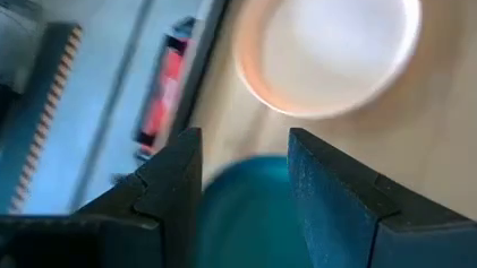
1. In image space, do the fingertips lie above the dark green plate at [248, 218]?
yes
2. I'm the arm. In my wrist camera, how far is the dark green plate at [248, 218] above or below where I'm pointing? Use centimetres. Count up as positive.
-20.1
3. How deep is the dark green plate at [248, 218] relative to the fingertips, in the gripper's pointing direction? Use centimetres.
20.2
